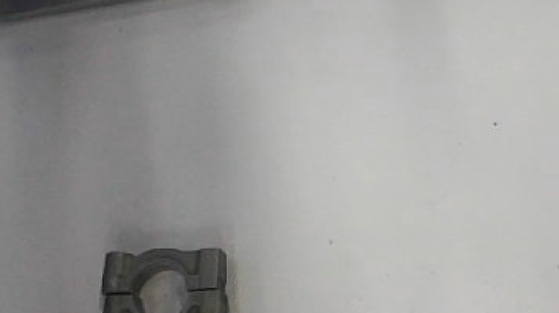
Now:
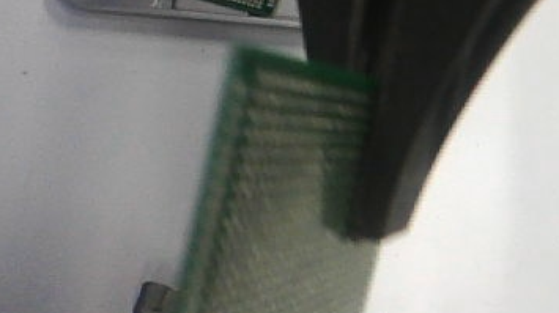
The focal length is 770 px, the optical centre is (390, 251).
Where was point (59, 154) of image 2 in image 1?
[12, 158]
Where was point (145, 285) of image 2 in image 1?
[108, 256]
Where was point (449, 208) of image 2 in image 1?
[376, 122]
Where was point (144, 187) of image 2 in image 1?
[92, 170]
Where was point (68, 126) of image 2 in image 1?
[15, 130]
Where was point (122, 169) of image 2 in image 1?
[70, 157]
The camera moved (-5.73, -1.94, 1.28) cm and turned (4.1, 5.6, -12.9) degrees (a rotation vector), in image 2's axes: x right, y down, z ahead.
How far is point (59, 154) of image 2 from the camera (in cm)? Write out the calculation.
In image 1: (12, 158)
Lens distortion: small
With the camera's turn undone = (12, 158) rotated by (-4.1, -5.6, 12.9) degrees = (-55, 116)
Shift in x = -55 − 59 = -114 px
Pixels from centre = -55 − 390 = -445 px
Depth = (focal length × move right − pixels from centre × move ahead) ÷ shift = (770 × (-5.73) − (-445) × 1.28) ÷ (-114) = (-4412.1 − (-569.6)) ÷ (-114) = -3842.5 ÷ (-114) = 33.7 cm
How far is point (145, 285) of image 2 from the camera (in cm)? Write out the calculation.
In image 1: (108, 256)
Lens distortion: small
With the camera's turn undone = (108, 256) rotated by (-4.1, -5.6, 12.9) degrees = (20, 238)
Shift in x = 20 − 145 = -125 px
Pixels from centre = 20 − 390 = -370 px
Depth = (focal length × move right − pixels from centre × move ahead) ÷ shift = (770 × (-5.73) − (-370) × 1.28) ÷ (-125) = (-4412.1 − (-473.6)) ÷ (-125) = -3938.5 ÷ (-125) = 31.5 cm
